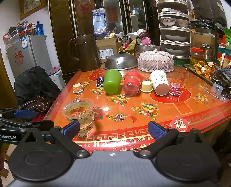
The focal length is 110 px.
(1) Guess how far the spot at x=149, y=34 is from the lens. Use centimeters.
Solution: roughly 116.4 centimeters
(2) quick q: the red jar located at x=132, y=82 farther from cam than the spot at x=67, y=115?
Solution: yes
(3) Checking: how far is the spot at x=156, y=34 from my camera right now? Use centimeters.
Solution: roughly 114.6 centimeters
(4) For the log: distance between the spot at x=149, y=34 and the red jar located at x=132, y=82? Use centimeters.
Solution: roughly 117.4 centimeters
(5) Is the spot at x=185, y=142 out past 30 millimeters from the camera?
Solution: yes
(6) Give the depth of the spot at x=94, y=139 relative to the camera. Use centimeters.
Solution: roughly 23.9 centimeters
